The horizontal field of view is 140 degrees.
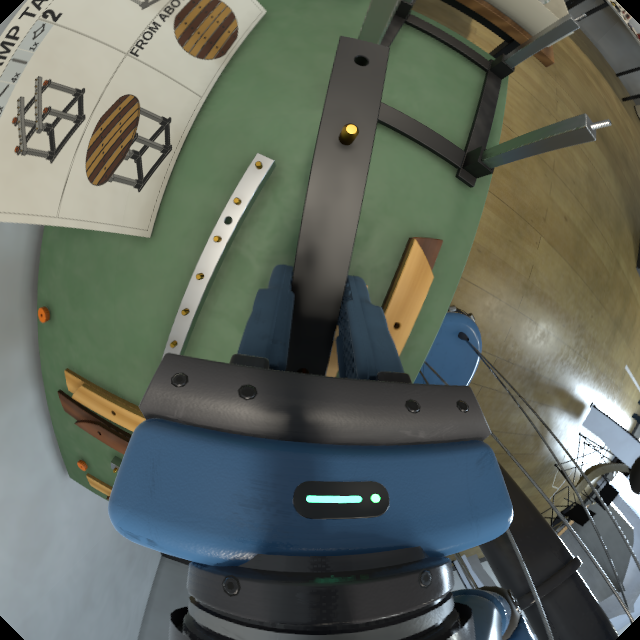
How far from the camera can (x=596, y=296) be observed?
122.6 centimetres

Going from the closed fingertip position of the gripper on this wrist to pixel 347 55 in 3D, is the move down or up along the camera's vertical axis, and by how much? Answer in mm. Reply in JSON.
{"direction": "up", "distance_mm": 131}

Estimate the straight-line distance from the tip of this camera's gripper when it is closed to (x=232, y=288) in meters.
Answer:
0.209

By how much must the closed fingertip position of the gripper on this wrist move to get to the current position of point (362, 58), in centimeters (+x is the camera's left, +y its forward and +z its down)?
(-2.7, -5.7, -13.2)

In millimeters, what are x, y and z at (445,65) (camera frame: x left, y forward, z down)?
(-207, 250, -420)

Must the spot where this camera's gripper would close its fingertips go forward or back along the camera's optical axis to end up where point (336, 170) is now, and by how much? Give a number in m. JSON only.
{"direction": "back", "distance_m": 0.032}

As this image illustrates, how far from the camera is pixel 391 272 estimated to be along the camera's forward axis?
0.339 meters

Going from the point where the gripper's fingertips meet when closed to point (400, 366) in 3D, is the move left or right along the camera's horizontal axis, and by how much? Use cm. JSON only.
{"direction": "right", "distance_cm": 3.2}

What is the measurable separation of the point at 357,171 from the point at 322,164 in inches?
0.73

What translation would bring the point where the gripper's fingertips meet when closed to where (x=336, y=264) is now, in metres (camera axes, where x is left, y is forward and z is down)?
(-0.011, -0.013, -0.013)

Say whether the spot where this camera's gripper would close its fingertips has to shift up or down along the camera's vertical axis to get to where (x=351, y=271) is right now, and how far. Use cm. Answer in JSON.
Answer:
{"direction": "up", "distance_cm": 4.6}

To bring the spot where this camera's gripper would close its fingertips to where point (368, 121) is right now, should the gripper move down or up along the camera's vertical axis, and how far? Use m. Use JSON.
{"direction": "up", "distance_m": 0.089}

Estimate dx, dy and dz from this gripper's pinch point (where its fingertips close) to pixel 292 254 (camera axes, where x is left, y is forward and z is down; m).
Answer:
(0.032, 0.170, -0.066)

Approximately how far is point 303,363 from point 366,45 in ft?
0.660

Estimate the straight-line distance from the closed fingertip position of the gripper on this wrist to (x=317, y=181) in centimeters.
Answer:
6.2

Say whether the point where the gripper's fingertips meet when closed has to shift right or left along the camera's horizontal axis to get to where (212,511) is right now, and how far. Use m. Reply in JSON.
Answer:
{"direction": "left", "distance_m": 0.017}

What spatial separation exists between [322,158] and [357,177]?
21 mm

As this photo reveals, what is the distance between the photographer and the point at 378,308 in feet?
0.398

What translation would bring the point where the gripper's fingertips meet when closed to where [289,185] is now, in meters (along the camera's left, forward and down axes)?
(0.036, 0.146, -0.152)

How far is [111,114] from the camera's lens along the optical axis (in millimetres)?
158
